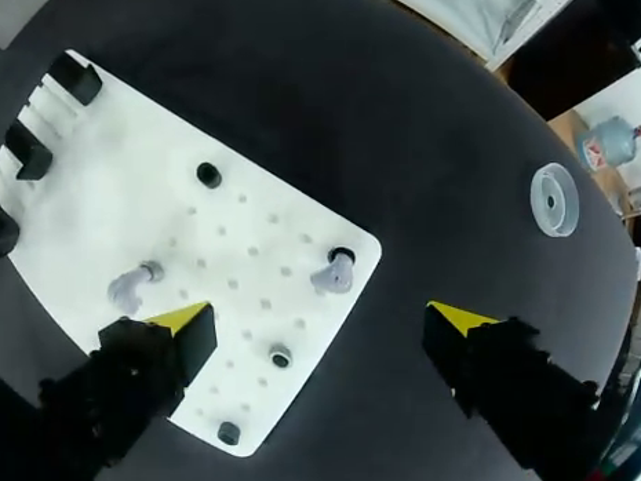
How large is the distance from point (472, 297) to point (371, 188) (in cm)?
9.8

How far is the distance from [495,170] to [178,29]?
0.852ft

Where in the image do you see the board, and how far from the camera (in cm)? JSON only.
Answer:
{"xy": [181, 217], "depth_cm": 14.5}

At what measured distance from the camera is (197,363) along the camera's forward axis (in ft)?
0.30

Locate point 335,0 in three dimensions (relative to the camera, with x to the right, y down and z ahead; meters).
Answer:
(0.011, -0.190, 0.174)

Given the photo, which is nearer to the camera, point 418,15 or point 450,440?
point 450,440

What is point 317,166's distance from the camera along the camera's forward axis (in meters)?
0.16

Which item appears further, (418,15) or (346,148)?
(418,15)

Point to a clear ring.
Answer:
[553, 199]

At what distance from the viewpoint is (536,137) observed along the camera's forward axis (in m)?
0.19

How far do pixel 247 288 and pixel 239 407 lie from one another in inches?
2.83

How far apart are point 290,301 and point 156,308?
0.07 meters

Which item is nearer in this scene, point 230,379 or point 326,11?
point 230,379

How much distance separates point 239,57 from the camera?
161 millimetres

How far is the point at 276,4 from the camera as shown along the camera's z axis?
167 millimetres

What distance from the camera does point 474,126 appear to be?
181mm

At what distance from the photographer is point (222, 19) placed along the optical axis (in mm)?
161

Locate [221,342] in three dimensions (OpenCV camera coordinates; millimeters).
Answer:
(-53, 56, 144)

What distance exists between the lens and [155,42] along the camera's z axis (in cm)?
15.3
